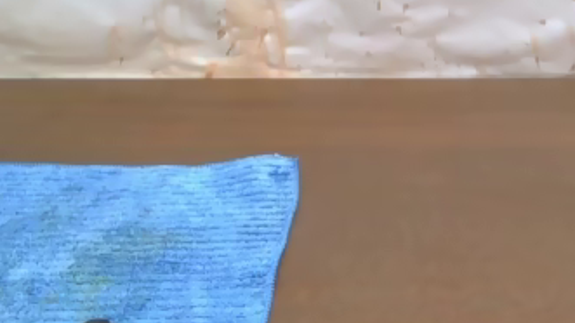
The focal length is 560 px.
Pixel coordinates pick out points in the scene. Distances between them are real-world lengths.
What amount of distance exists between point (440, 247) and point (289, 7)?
331mm

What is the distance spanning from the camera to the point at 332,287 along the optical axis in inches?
13.62

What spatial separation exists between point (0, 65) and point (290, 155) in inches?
15.06

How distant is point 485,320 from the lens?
0.311 m

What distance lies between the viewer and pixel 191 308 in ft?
1.115

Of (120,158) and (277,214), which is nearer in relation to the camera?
(277,214)

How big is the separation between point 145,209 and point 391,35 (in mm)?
316

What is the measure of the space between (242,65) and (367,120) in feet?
0.578

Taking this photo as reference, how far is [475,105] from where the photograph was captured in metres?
0.542

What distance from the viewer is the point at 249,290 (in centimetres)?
34.7

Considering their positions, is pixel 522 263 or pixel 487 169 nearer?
pixel 522 263

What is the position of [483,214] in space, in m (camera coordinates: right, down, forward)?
(0.142, 0.039, 0.393)

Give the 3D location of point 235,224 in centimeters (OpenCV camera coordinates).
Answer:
(-3.4, 4.4, 40.3)

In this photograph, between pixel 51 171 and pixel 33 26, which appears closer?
pixel 51 171

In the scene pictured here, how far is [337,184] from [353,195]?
0.019 metres

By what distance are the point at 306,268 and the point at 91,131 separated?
28.3 cm

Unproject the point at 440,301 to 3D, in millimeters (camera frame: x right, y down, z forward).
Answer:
(91, 84, 328)

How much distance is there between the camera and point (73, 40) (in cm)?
64.9

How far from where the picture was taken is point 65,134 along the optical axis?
0.547 metres

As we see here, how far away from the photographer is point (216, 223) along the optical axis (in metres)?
0.407

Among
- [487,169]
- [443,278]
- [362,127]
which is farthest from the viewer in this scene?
[362,127]

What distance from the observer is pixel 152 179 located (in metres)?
0.460

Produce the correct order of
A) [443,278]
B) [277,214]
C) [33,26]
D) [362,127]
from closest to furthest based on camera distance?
1. [443,278]
2. [277,214]
3. [362,127]
4. [33,26]
